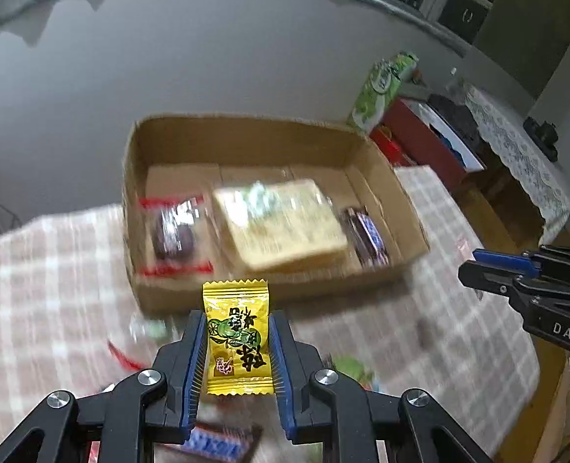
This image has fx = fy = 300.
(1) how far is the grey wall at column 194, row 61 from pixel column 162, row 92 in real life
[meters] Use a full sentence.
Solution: In the real scene, pixel column 162, row 92 and the grey wall at column 194, row 61 are separated by 0.101 meters, point to point.
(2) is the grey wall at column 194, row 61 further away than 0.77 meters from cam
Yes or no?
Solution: No.
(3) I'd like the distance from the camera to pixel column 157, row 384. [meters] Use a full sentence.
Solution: Along the camera's viewing axis, pixel column 157, row 384 is 0.068 meters out.
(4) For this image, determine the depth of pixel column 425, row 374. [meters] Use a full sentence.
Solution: Relative to the camera, pixel column 425, row 374 sits at a depth of 0.258 meters.
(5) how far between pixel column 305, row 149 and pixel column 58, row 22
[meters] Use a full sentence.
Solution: The distance of pixel column 305, row 149 from pixel column 58, row 22 is about 0.502 meters.
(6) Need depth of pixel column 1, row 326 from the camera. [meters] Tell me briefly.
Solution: Pixel column 1, row 326 is at a depth of 0.153 meters.
